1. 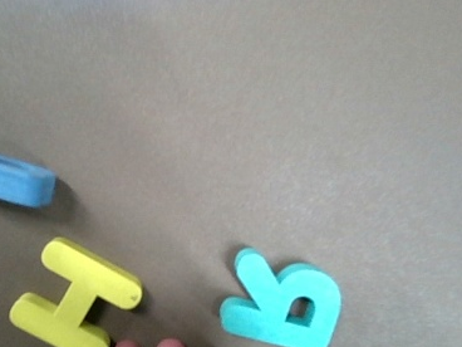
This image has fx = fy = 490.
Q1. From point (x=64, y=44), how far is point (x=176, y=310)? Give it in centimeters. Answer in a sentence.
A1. They're about 8.4 cm apart.

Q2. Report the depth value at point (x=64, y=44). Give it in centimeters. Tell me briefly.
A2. Around 13.6 cm.

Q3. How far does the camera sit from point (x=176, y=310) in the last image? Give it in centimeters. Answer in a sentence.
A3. The depth is 14.5 cm.

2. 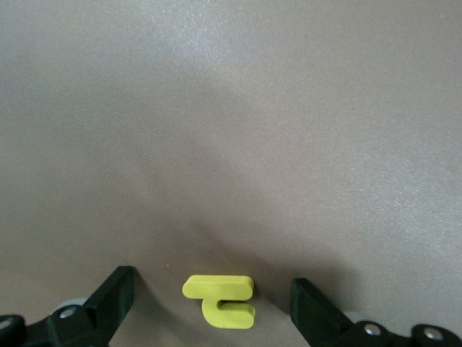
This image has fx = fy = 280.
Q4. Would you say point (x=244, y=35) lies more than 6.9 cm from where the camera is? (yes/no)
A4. Yes

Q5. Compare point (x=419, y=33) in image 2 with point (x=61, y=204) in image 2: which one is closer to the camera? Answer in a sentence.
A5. Point (x=419, y=33) in image 2 sits closer.

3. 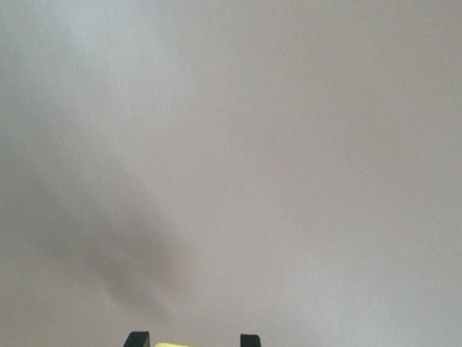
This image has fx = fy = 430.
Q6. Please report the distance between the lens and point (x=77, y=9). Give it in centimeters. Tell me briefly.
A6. About 22.6 cm.

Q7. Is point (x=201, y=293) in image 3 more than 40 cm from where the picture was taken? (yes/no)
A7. No

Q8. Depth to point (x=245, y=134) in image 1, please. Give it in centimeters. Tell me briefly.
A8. Estimated at 14.4 cm.

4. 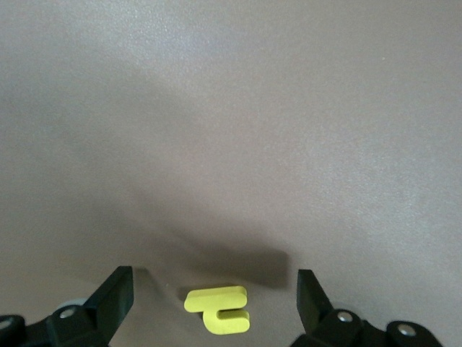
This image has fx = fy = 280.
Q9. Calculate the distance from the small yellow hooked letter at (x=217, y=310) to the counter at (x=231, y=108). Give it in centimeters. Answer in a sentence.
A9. That's roughly 10.6 cm.

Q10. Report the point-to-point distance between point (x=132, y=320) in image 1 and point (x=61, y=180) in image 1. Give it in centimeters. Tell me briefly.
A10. Around 4.7 cm.

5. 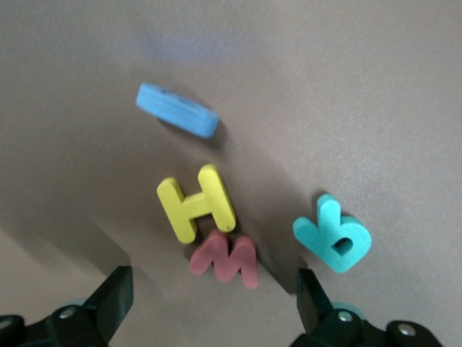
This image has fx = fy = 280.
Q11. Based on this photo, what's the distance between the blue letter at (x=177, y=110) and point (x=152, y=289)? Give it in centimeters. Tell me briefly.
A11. ~10.1 cm

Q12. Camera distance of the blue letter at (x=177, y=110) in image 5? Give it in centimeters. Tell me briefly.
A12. 10.0 cm, roughly.

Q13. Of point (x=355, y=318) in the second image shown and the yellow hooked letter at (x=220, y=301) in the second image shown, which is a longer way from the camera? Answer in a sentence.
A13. It's the yellow hooked letter at (x=220, y=301) in the second image shown.

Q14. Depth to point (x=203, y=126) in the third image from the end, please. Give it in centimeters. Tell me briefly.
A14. About 22.9 cm from the camera.

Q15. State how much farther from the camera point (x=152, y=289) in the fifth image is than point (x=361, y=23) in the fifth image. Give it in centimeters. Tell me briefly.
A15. 4.1 cm behind.

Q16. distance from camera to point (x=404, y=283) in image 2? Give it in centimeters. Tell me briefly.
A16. Depth: 12.8 cm.

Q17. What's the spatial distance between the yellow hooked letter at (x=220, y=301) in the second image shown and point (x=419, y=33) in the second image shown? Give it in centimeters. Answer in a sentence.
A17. The distance is about 14.8 cm.

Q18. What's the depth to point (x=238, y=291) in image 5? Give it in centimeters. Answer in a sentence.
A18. I'd estimate 14.7 cm.

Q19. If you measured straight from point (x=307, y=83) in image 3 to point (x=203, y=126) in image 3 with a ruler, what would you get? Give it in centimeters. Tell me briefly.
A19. ~6.2 cm

